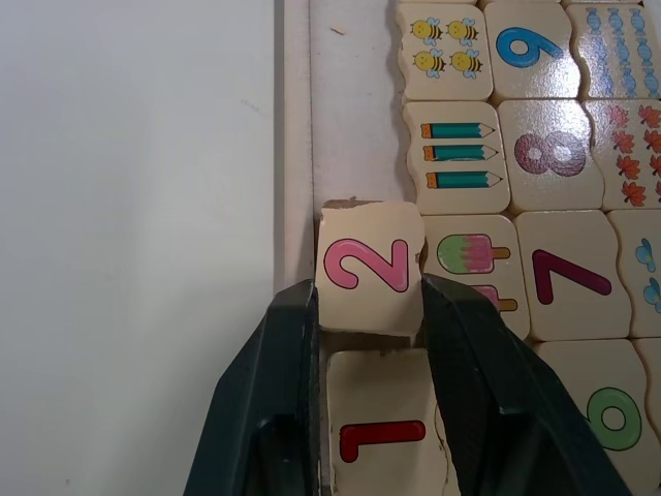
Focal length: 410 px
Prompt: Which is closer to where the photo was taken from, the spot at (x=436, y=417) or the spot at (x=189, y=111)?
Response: The spot at (x=436, y=417).

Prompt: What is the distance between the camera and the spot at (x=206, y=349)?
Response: Approximately 10.8 centimetres.

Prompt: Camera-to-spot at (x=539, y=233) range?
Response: Approximately 11.3 centimetres.

